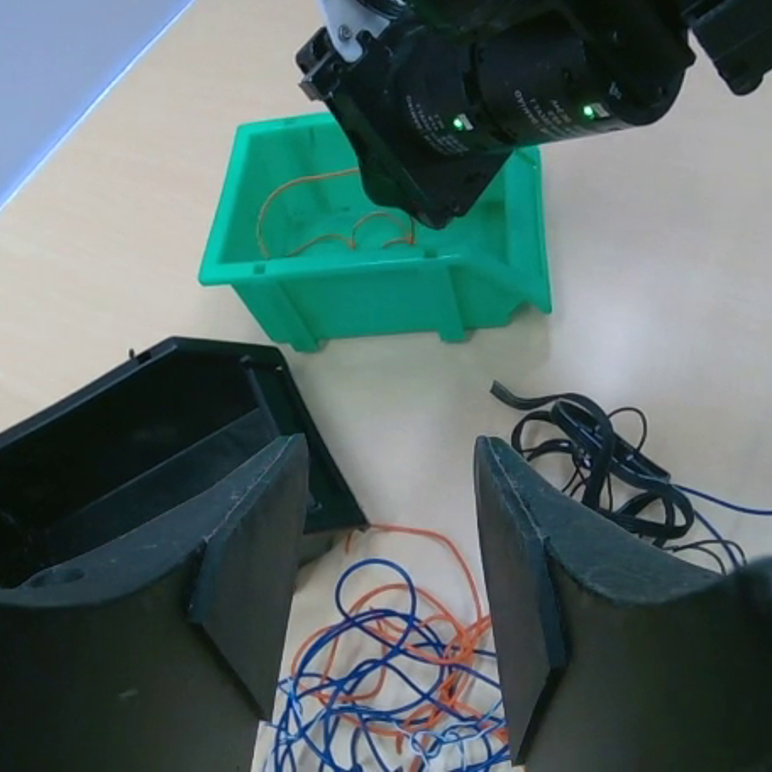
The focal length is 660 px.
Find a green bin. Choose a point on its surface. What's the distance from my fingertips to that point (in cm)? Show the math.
Where the fingertips would meet: pixel (388, 447), depth ≈ 14.9 cm
Green bin: pixel (314, 288), depth ≈ 35.1 cm
Forward = object depth − fingertip depth = 35.1 − 14.9 = 20.2 cm
Right of the fingertips ≈ -4.7 cm
Down from the fingertips ≈ -6.2 cm
Straight-line distance = √(forward² + right² + down²) = √(20.2² + (-4.7)² + (-6.2)²) = 21.6 cm
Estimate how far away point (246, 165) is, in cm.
38.5
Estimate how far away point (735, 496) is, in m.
0.312
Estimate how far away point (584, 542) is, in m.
0.084
